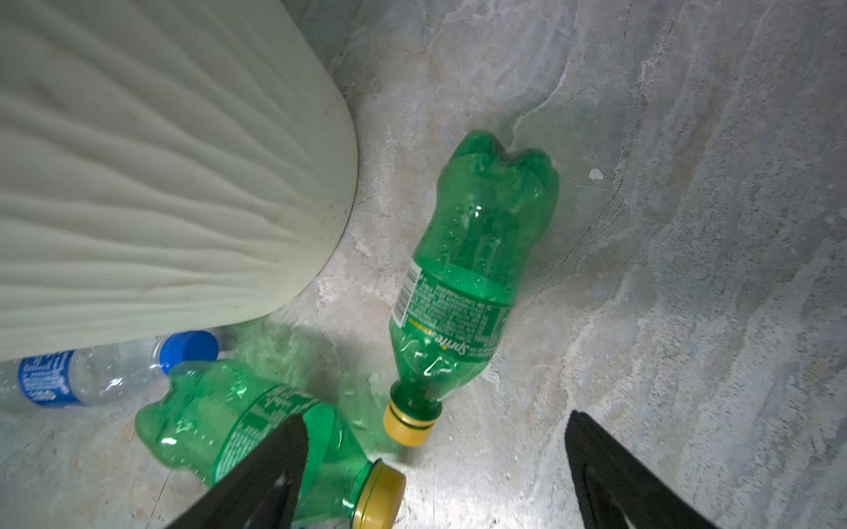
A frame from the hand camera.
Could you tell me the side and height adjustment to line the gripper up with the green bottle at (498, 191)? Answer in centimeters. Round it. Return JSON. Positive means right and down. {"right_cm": 3, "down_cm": -5}
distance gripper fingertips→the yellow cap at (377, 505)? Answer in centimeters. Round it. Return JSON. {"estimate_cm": 9}
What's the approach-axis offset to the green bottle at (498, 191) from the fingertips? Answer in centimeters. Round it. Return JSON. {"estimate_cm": 7}
